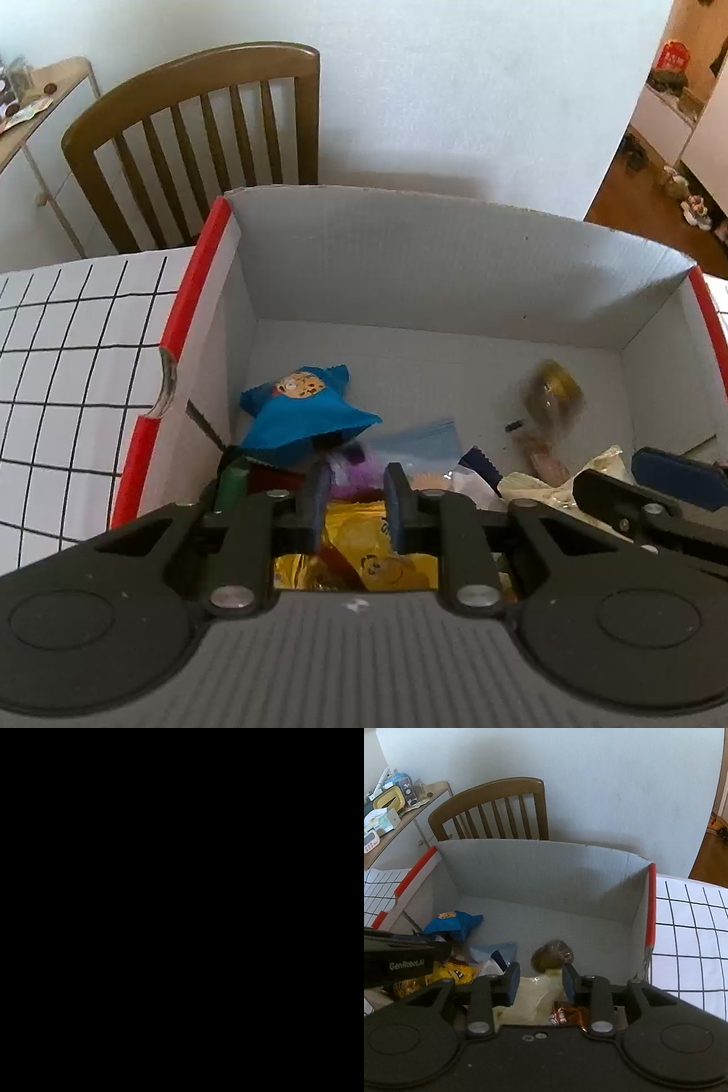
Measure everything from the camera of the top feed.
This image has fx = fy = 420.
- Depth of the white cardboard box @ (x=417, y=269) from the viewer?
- Looks like 9.2 in.
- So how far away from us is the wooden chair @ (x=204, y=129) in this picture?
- That's 24.9 in.
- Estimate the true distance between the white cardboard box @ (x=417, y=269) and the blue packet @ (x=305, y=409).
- Just about 4.0 in.
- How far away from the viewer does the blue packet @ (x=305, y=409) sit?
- Around 7.6 in.
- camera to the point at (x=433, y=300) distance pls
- Around 10.0 in.
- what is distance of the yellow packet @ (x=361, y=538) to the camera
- The camera is 6.1 in from the yellow packet @ (x=361, y=538).
